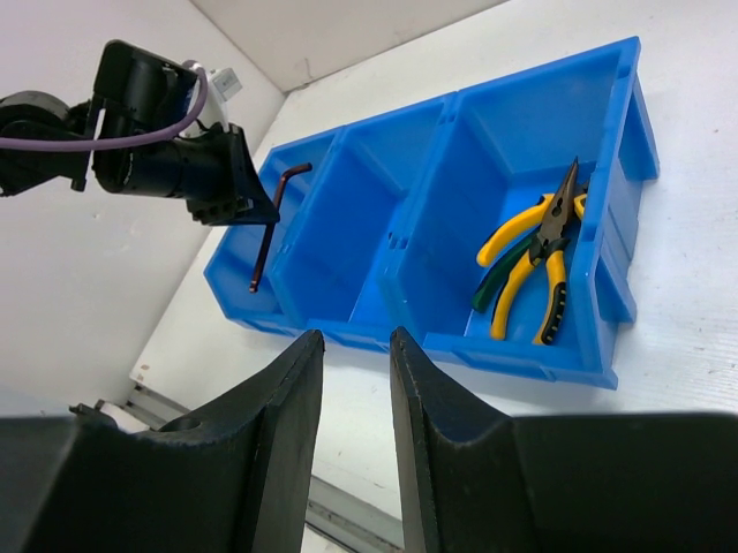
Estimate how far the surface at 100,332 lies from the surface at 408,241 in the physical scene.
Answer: roughly 67.0cm
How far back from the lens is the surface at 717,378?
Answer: roughly 28.5cm
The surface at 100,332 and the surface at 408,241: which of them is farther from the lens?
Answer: the surface at 100,332
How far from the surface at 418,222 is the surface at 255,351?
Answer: roughly 34.2cm
